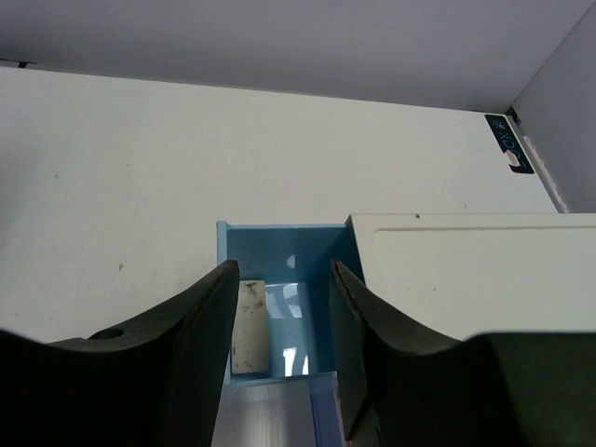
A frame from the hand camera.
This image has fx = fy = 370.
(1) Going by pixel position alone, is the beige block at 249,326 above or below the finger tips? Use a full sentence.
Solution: The beige block at 249,326 appears below the finger tips in the image.
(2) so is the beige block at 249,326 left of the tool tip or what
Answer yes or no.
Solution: Yes.
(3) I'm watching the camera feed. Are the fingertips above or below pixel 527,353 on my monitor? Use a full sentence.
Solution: In the shot, the fingertips are above pixel 527,353.
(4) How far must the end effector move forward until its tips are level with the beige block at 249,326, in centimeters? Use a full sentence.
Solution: Along the tool axis, the beige block at 249,326 sits beyond the tool tip by 0.8 cm.
